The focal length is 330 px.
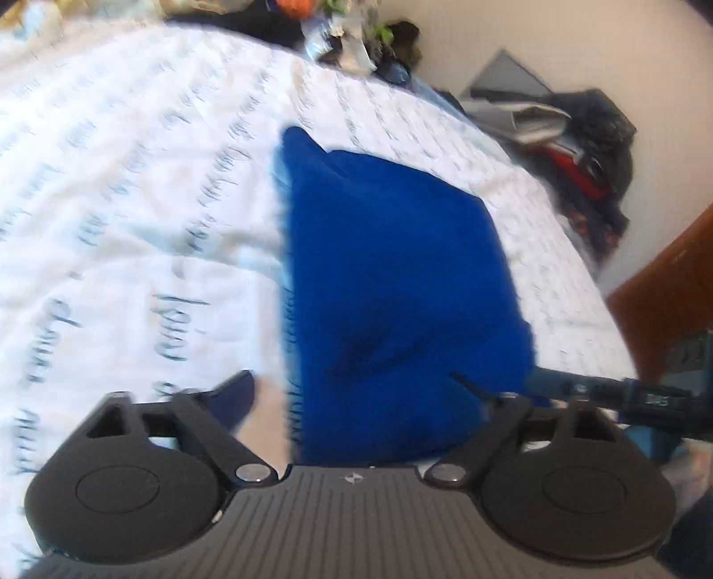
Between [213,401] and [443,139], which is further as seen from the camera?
[443,139]

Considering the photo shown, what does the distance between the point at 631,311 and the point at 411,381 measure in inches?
85.67

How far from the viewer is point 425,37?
6.616ft

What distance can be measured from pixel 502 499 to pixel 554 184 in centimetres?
184.6

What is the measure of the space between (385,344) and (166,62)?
40.3 cm

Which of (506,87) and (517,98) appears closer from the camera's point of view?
(517,98)

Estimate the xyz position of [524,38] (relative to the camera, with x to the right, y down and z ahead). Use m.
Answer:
(1.195, -1.789, 1.511)

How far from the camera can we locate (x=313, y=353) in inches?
6.53

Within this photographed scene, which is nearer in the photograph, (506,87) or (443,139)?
(443,139)

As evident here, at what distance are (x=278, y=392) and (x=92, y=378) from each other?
88 millimetres

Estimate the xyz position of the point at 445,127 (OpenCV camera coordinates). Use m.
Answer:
(0.207, -0.371, 0.633)

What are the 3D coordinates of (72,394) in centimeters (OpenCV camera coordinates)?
(-11.7, 4.1, 9.9)

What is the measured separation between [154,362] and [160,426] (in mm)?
59

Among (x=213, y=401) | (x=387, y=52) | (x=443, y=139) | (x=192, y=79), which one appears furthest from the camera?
(x=387, y=52)

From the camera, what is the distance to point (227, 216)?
0.640ft

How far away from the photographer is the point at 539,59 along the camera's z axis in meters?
1.501

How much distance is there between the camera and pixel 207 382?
0.136 metres

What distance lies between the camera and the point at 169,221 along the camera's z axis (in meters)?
0.170

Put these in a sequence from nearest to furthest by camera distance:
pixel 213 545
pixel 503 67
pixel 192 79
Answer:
1. pixel 213 545
2. pixel 192 79
3. pixel 503 67

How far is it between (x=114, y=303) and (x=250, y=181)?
0.442ft

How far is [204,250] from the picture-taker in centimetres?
17.2

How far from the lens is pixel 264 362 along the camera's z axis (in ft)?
0.512

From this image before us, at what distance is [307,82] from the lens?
41.4 centimetres
